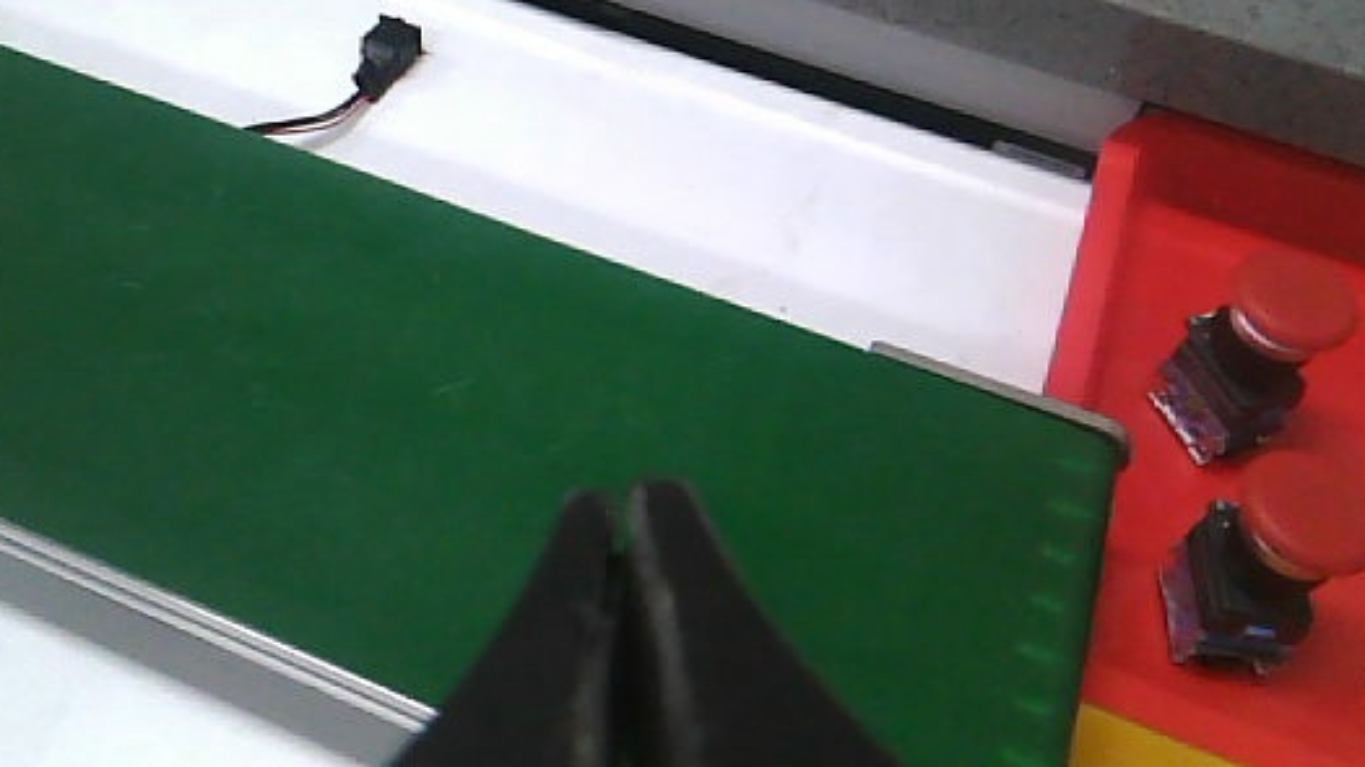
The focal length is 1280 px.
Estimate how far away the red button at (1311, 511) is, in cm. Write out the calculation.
Physical size ≈ 3.4 cm
Edge pixels: (1311, 456), (1311, 578)
Size in pixels = 578 - 456 = 122 px
Depth = focal length * physical size / size in pixels = 1280 * 3.4 / 122 = 35.7 cm
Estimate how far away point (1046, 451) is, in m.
0.367
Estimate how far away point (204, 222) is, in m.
0.407
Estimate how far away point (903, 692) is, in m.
0.322
